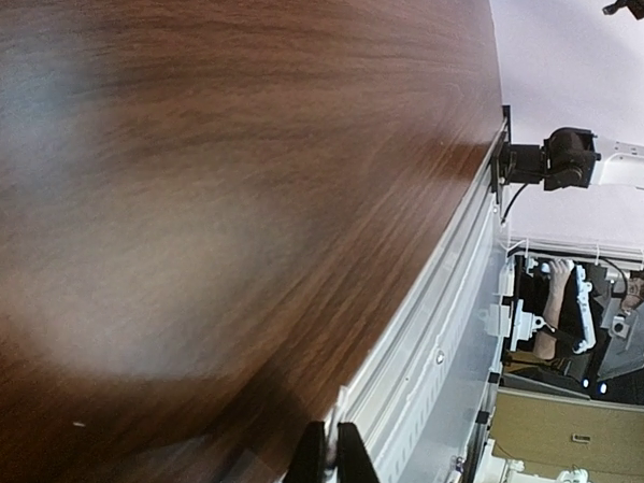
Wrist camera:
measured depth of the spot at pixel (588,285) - 115 cm.
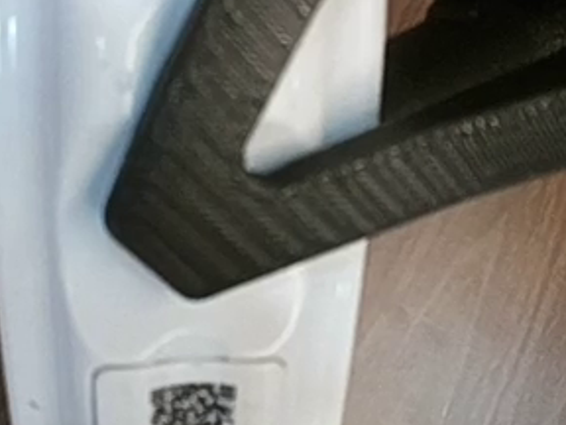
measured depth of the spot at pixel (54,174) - 7 cm.
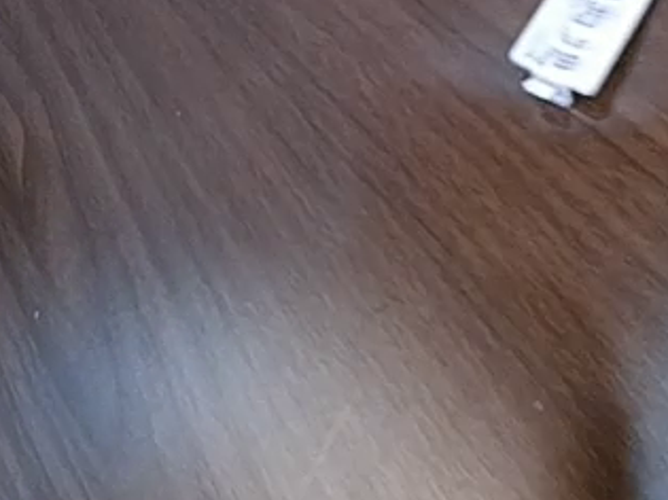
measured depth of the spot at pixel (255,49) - 22 cm.
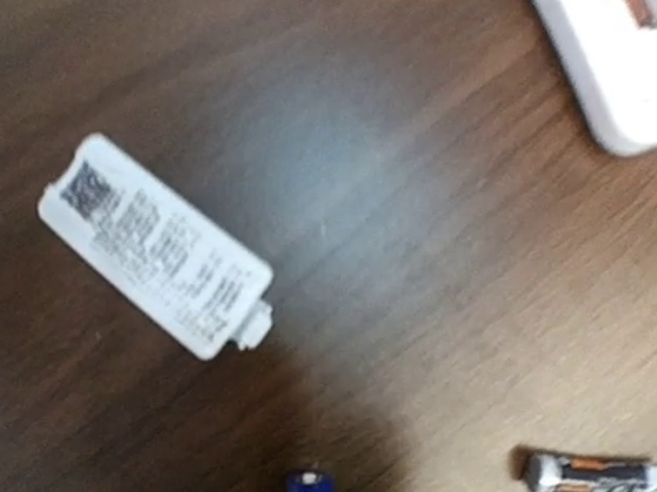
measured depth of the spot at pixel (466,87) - 13 cm.
